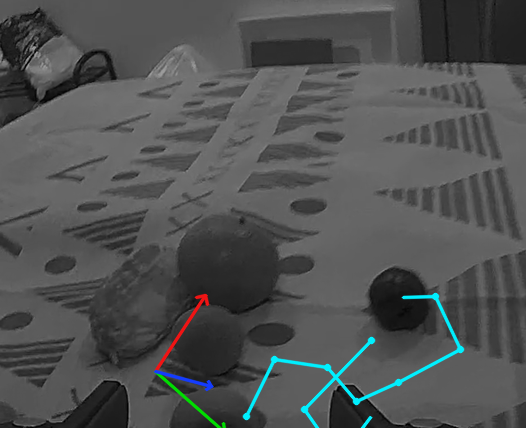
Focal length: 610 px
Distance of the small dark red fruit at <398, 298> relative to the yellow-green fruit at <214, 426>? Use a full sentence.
The distance separating the yellow-green fruit at <214, 426> and the small dark red fruit at <398, 298> is roughly 8.7 centimeters.
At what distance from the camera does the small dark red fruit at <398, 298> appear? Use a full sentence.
The camera sees the small dark red fruit at <398, 298> at a depth of 22.4 centimeters.
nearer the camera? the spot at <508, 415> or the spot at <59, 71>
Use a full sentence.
The nearer to the camera, of the spot at <508, 415> and the spot at <59, 71>, is the spot at <508, 415>.
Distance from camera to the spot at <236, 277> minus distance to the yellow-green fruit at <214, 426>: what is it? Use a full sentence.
With the yellow-green fruit at <214, 426> set to zero depth, the spot at <236, 277> sits at 6.7 centimeters.
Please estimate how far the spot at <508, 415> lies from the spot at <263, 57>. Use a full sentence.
A straight line from the spot at <508, 415> to the spot at <263, 57> would be 165.1 centimeters long.
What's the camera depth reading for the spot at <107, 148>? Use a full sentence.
The spot at <107, 148> has a depth from the camera of 44.1 centimeters.
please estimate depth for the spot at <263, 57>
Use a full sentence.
Measured from the camera, the spot at <263, 57> is 174.8 centimeters away.
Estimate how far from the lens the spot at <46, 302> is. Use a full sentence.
The picture puts the spot at <46, 302> at a depth of 28.1 centimeters.
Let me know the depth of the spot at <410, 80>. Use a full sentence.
The camera sees the spot at <410, 80> at a depth of 47.8 centimeters.
